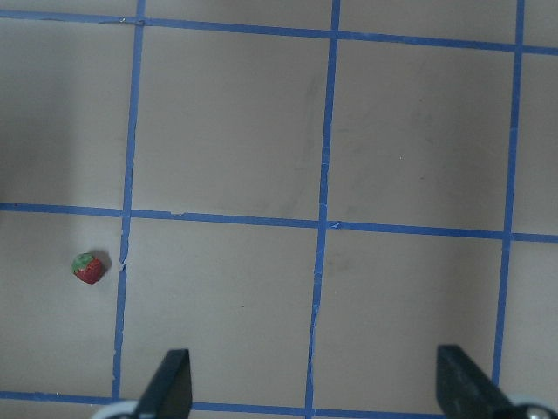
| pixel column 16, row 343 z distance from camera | 49.8cm |
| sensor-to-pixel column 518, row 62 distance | 51.2cm |
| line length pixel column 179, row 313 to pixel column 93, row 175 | 20.1cm |
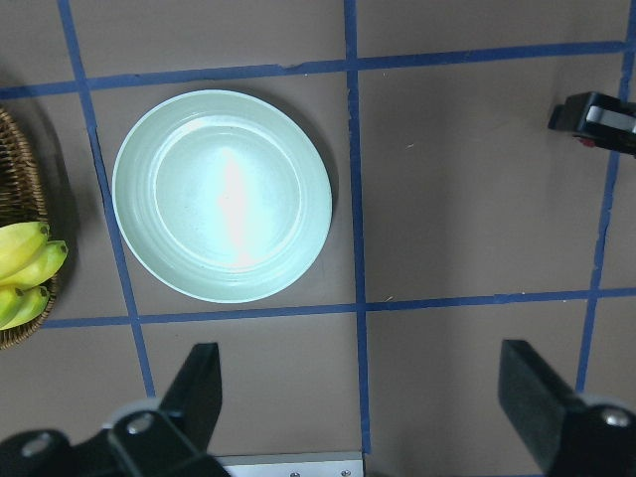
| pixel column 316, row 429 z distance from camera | 53.7cm |
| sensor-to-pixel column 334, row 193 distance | 44.0cm |
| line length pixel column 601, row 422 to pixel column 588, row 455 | 1.8cm |
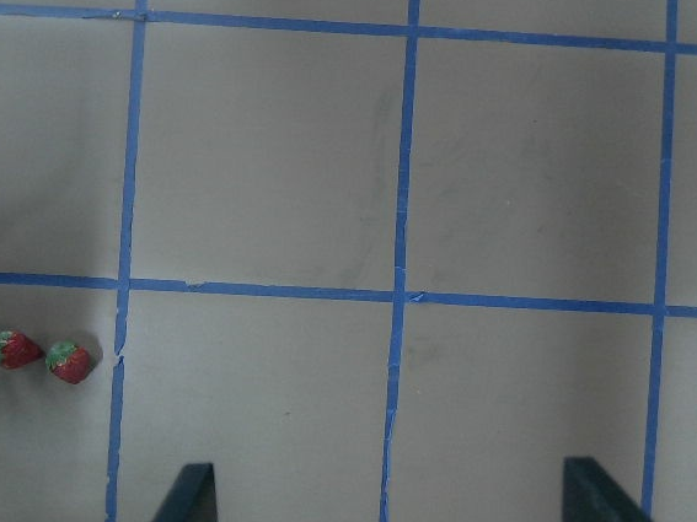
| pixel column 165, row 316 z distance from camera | 50.1cm |
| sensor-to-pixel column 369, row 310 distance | 50.8cm |
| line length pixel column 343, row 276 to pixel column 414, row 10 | 24.8cm |
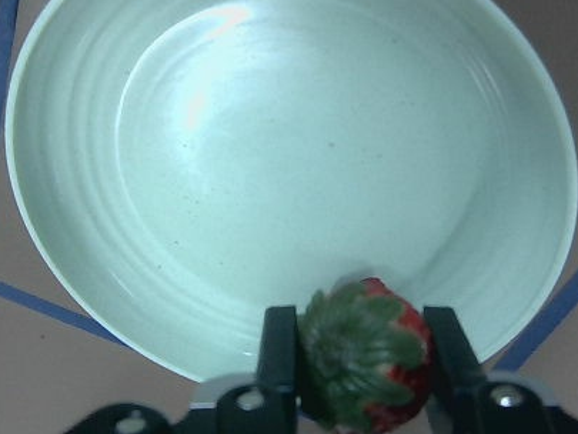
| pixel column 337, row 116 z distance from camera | 22.9cm |
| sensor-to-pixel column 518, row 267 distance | 23.8cm |
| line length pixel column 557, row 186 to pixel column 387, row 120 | 5.9cm |
